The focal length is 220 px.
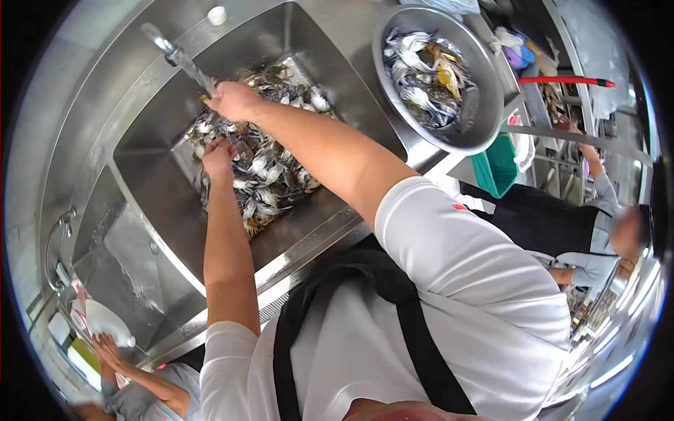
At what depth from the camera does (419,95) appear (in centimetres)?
39.7

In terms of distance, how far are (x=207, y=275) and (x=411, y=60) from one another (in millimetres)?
593

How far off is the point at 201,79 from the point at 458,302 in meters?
0.423

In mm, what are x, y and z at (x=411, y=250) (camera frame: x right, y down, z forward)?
(66, 35, 184)

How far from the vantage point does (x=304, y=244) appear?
0.486m

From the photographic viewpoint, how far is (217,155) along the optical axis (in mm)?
419

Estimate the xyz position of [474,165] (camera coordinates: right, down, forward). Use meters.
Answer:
(0.778, -0.262, 1.029)

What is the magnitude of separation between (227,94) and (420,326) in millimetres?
444

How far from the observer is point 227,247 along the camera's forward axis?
1.124ft

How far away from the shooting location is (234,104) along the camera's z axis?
31.5 centimetres

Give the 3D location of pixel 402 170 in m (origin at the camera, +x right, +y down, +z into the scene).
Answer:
(0.072, -0.045, 0.227)

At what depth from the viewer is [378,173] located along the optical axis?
226 millimetres

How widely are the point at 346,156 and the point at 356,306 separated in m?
0.172

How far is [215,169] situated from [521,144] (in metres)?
1.477

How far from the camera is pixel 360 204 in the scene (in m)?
0.257

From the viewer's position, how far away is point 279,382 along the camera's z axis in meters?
0.164

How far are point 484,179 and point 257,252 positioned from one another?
1.224 metres

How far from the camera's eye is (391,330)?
17.6 centimetres
